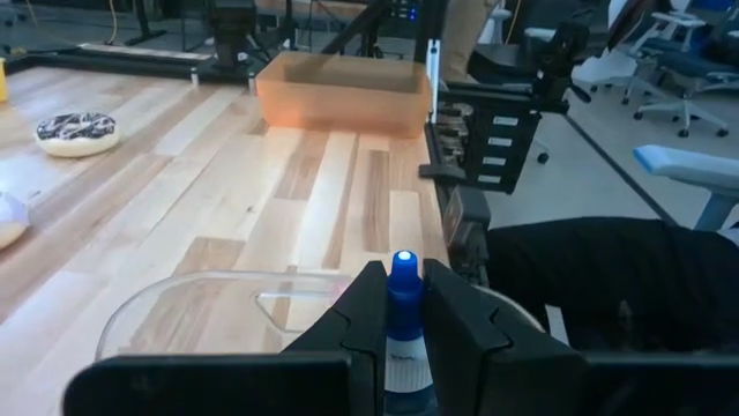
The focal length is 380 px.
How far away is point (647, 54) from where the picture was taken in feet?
12.199

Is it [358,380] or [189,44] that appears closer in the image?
[358,380]

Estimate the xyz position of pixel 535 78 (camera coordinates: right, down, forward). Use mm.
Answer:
(331, -270, 752)

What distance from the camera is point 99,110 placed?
0.561 metres

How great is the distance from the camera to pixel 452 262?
1.118 feet

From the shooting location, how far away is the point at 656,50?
3.564 meters

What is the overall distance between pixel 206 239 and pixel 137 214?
0.274 ft

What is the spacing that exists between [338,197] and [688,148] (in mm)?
3748

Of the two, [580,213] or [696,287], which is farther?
[580,213]

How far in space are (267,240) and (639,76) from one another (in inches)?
199.48

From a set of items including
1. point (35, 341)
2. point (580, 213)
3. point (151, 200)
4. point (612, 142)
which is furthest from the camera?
point (612, 142)

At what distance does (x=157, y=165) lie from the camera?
44.1 centimetres

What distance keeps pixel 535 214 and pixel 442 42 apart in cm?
162.4

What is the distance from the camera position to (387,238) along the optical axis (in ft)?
1.198

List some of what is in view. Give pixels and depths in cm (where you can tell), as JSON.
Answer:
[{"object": "blue cap", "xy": [403, 268], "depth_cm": 9.8}, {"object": "clear plastic container", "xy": [198, 303]}]

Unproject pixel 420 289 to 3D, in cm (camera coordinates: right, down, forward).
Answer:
(1.3, 2.0, 9.8)

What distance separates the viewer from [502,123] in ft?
2.367

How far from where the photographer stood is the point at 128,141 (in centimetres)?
48.5
